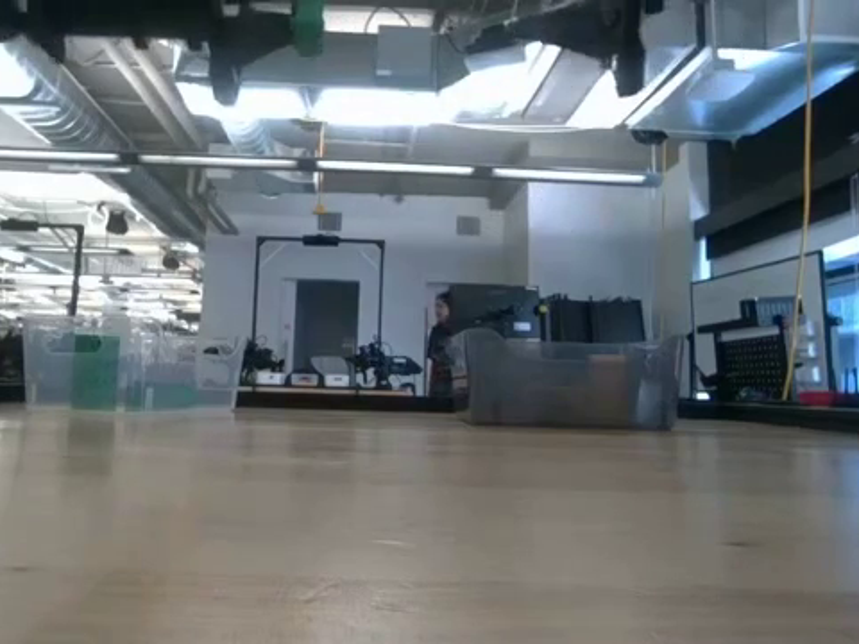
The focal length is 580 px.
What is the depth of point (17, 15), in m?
0.443
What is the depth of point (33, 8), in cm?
42.6
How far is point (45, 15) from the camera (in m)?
0.428
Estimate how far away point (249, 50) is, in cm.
46.9
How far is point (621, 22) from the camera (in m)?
0.429
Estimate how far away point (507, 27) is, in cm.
44.1
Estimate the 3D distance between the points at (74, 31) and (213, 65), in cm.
10.7
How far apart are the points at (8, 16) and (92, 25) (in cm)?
6.2
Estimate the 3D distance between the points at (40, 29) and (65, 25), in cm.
2.0
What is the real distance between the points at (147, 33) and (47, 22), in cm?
6.9
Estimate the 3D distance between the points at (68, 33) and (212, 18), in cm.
11.0
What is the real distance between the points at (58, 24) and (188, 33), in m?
0.095
